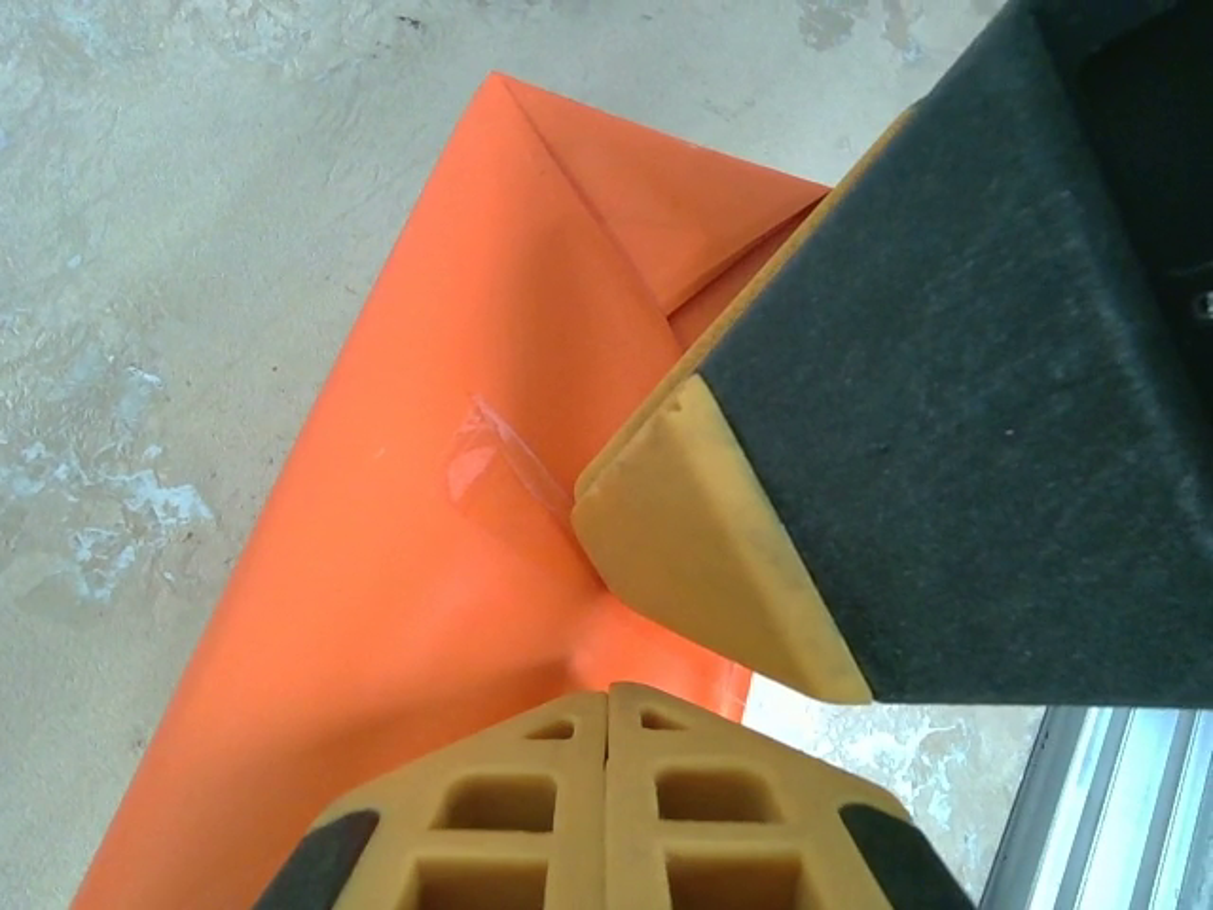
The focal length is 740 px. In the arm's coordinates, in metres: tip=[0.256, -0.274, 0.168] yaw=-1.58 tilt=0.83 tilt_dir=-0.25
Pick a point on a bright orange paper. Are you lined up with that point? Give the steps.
Bright orange paper: at (414, 598)
Going straight down, the gripper lands at: (480, 713)
Error right in the image: about -0.025 m
Error up in the image: about 0.014 m
Image right, in the arm's axes = (cos(yaw), sin(yaw)) = (cos(-1.58), sin(-1.58)) = (-0.009, -1.000)
Image up, in the arm's axes = (-sin(yaw), cos(yaw)) = (1.000, -0.009)
Move = error right * image right + error up * image up = -0.025 * (-0.009, -1.000) + 0.014 * (1.000, -0.009) = (0.014, 0.025) m
Target = tip + move = (0.256, -0.274) + (0.014, 0.025) = (0.270, -0.249) m
Distance to move = sqrt(0.014^2 + 0.025^2) = 0.029 m
Lined up (within 0.02 m)? 0.029 >= 0.02, so no
